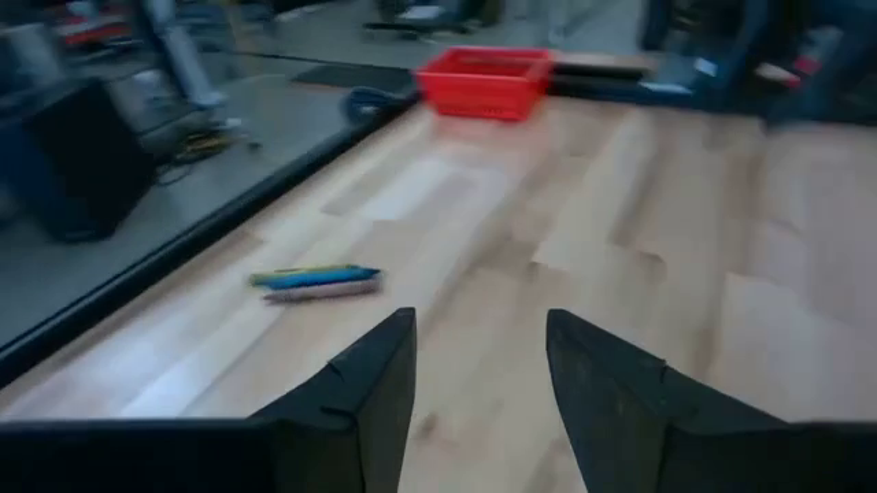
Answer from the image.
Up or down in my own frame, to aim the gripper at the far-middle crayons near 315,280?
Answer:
Down
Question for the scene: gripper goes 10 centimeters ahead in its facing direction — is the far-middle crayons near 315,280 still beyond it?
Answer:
Yes
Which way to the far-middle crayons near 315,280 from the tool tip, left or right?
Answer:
Left
